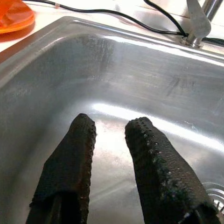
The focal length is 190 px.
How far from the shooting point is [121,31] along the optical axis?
362mm

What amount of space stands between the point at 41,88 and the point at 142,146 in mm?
220

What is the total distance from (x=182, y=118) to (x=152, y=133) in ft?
1.208

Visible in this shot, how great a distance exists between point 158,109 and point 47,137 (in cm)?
24.2

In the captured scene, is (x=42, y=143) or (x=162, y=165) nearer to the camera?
(x=162, y=165)

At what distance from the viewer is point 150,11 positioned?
1.332ft

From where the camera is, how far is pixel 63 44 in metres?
0.293

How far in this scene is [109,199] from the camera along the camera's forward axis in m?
0.306

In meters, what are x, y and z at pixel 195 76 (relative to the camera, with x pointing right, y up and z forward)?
(0.160, 0.069, 0.371)

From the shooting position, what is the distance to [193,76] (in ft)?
1.218

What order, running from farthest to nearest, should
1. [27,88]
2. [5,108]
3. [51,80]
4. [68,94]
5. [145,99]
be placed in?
[145,99], [68,94], [51,80], [27,88], [5,108]

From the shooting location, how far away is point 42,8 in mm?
379

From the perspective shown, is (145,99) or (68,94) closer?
(68,94)

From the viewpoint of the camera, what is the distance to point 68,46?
304 millimetres

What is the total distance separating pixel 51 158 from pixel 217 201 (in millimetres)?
398

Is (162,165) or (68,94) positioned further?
(68,94)

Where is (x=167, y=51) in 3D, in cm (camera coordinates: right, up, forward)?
(10.3, 11.4, 35.4)

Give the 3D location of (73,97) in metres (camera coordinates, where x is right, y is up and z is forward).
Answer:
(-0.077, 0.030, 0.371)

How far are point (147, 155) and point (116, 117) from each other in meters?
0.341

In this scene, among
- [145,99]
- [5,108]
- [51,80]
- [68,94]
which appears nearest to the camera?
[5,108]

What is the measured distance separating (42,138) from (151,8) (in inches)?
13.83

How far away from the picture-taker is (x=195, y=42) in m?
0.366

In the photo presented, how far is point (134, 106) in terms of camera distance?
421mm
